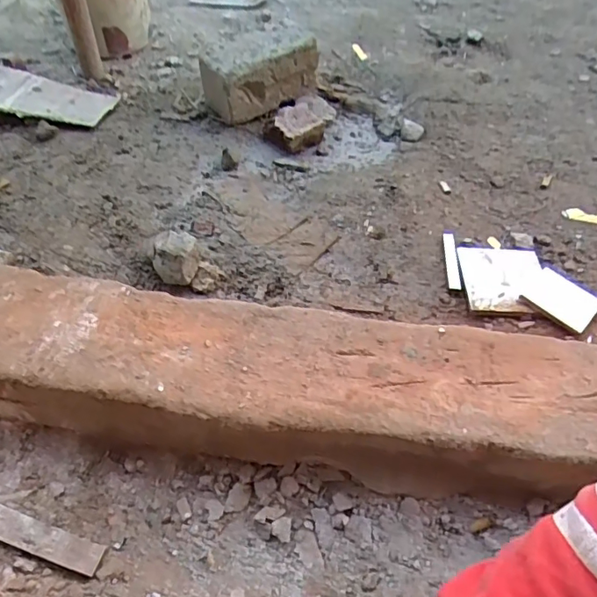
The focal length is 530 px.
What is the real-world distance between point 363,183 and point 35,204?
0.513m

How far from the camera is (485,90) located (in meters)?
1.085

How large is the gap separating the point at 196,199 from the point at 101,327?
0.371 metres

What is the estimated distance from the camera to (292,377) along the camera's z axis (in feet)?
1.645

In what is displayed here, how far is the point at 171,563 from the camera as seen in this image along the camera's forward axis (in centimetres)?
49.9

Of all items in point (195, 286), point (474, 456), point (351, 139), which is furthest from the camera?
point (351, 139)

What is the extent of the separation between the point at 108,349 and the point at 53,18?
3.685ft

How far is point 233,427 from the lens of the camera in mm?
485

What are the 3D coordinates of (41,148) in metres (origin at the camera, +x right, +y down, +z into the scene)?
(-0.442, -0.258, 0.913)

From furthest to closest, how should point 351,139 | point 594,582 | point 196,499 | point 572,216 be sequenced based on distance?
1. point 351,139
2. point 572,216
3. point 196,499
4. point 594,582

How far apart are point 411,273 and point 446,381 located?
10.73 inches

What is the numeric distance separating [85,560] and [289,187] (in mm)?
602

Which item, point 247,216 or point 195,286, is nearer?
point 195,286

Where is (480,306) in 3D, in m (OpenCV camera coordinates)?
(0.236, 0.011, 0.686)

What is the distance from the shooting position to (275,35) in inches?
38.55

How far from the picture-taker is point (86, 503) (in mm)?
532

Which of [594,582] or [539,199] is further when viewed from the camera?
[539,199]

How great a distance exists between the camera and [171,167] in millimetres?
898

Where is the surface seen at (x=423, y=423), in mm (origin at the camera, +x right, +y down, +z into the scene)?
(110, 110, 465)

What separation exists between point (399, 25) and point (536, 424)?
1.111 m

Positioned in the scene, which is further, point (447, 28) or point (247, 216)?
point (447, 28)

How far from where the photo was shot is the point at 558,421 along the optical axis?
46.6 centimetres

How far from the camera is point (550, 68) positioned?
1.173 metres
